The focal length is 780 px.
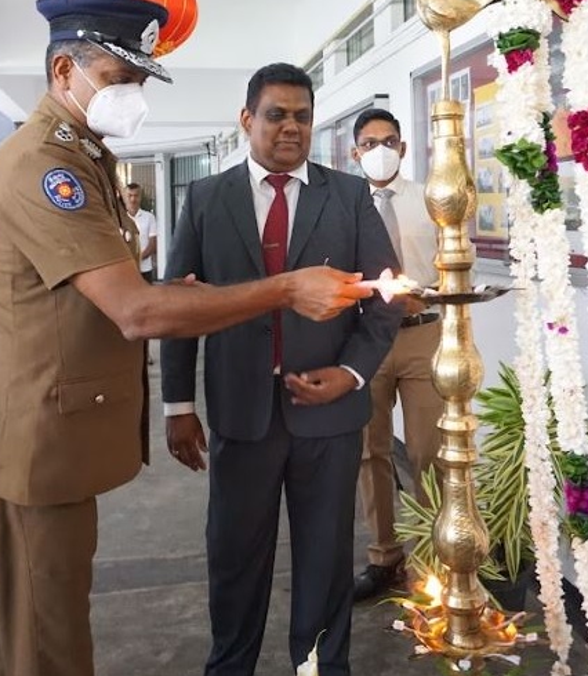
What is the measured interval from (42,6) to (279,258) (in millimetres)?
757

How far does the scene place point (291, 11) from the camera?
265 inches

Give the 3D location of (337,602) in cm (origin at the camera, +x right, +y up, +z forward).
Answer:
(11, -67, 198)

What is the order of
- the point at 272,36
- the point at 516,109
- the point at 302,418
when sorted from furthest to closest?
the point at 272,36
the point at 302,418
the point at 516,109

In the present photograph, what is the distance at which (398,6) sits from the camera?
433 cm

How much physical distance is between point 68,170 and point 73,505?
63cm

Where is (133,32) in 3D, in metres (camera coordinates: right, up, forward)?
(-0.31, 0.59, 1.49)

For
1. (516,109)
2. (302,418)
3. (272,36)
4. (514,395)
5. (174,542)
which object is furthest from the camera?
(272,36)

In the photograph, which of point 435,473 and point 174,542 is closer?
point 435,473

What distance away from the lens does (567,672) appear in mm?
1485

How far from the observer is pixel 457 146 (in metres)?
1.07

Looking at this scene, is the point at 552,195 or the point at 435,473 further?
the point at 435,473

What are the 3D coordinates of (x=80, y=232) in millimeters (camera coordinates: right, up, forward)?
(-363, 180, 1308)

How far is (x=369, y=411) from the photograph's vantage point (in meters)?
1.98

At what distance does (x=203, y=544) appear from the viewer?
3414 millimetres

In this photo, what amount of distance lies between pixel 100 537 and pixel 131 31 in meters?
2.57

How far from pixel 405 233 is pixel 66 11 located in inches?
69.0

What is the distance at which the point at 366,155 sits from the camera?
2.87 metres

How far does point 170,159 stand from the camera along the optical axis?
14766 mm

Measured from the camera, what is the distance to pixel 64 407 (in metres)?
1.40

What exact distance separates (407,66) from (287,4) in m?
2.94

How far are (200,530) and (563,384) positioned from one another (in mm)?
2436

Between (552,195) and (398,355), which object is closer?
(552,195)
